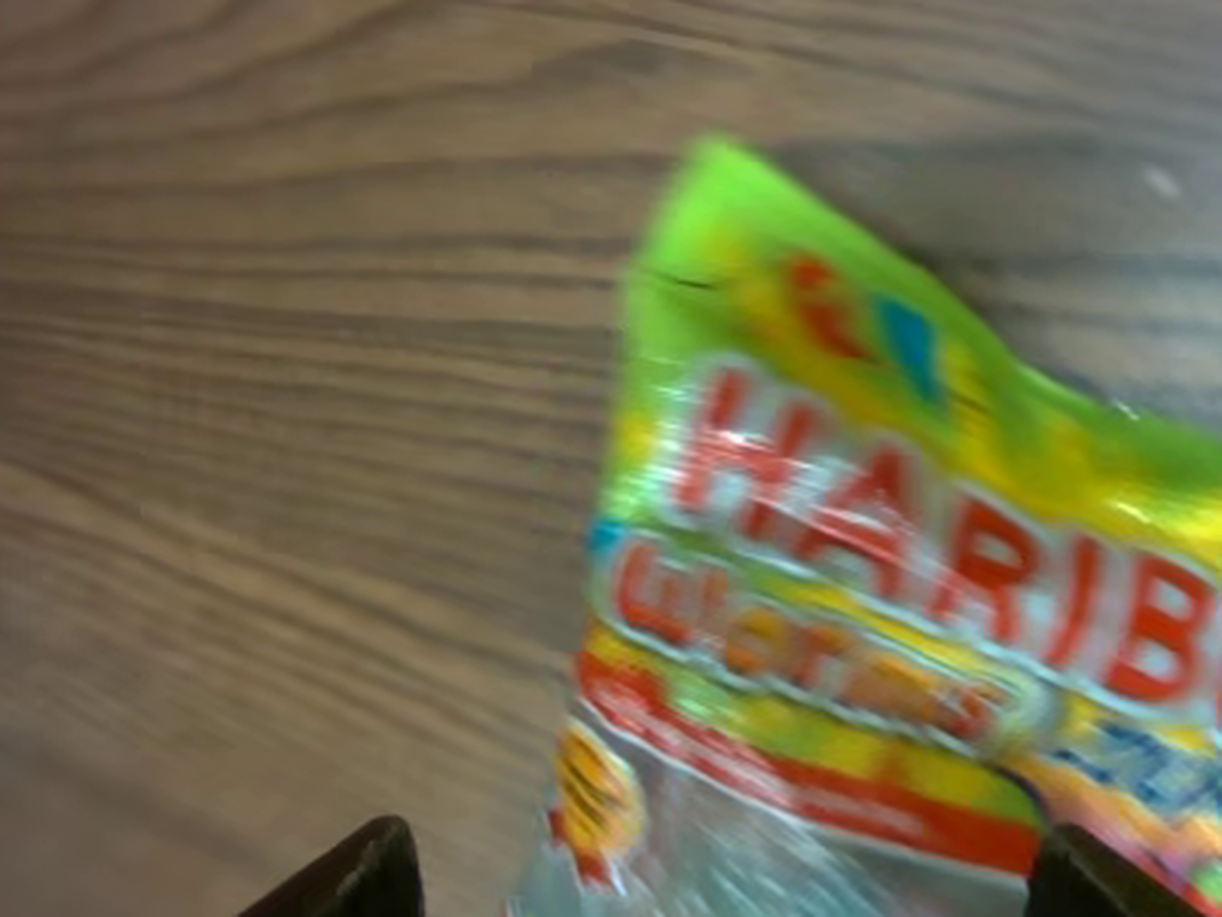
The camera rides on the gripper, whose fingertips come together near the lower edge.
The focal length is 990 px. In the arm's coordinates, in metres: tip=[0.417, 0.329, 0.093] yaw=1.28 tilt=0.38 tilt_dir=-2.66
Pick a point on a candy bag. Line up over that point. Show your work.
Candy bag: pixel (988, 609)
Going straight down, the gripper lands at: (825, 677)
Gap right in the image ≈ 0.024 m
Gap up in the image ≈ 0.010 m
Image right, in the arm's axes = (cos(yaw), sin(yaw)) = (cos(1.28), sin(1.28)) = (0.287, 0.958)
Image up, in the arm's axes = (-sin(yaw), cos(yaw)) = (-0.958, 0.287)
Move = gap right * image right + gap up * image up = 0.024 * (0.287, 0.958) + 0.010 * (-0.958, 0.287) = (-0.003, 0.026) m
New position = tip + move = (0.417, 0.329) + (-0.003, 0.026) = (0.414, 0.355) m
Distance to move = sqrt((-0.003)^2 + 0.026^2) = 0.026 m
Lined up already (within 0.02 m)? 0.026 >= 0.02, so no
